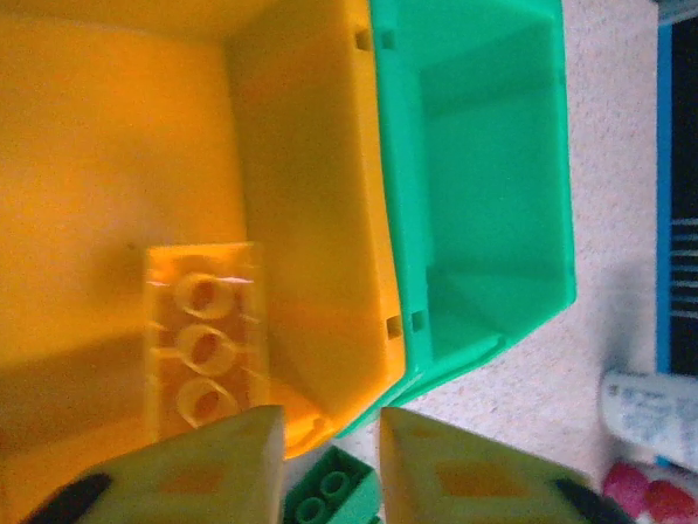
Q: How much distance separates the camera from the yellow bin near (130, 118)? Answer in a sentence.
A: In this image, the depth of the yellow bin is roughly 166 mm.
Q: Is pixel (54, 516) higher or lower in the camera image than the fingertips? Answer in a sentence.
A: Pixel (54, 516) is lower in the camera image.
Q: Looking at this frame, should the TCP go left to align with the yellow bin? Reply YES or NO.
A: YES
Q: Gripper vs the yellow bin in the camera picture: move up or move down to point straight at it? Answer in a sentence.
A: In my own camera frame, to point at the yellow bin I have to go up.
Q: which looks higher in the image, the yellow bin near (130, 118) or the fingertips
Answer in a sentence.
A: In the image, the yellow bin near (130, 118) appears higher than the fingertips.
